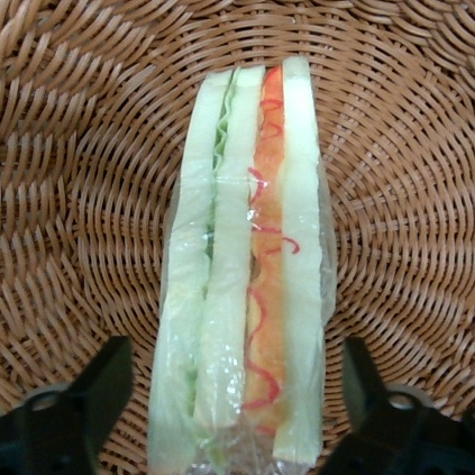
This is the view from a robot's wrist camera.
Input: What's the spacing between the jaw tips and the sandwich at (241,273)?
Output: 45 mm.
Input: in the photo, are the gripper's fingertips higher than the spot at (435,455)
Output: Yes.
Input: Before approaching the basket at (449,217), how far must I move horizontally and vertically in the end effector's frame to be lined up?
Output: Right: 98 mm / up: 41 mm.
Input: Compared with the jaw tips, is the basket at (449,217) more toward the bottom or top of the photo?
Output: Top.
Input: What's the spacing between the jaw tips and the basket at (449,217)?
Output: 120 mm.
